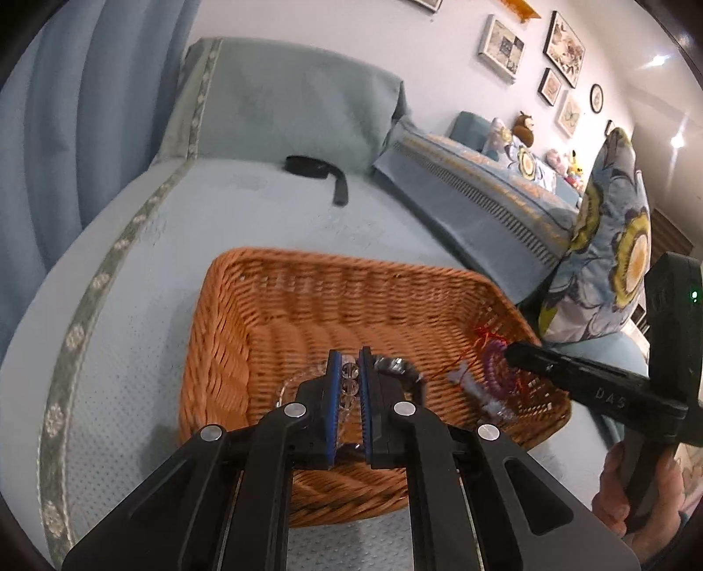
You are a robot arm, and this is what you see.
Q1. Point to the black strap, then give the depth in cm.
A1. (314, 169), 72.0 cm

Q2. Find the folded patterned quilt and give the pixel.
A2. (475, 193)

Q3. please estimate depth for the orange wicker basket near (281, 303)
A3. The image puts the orange wicker basket near (281, 303) at a depth of 22.8 cm.

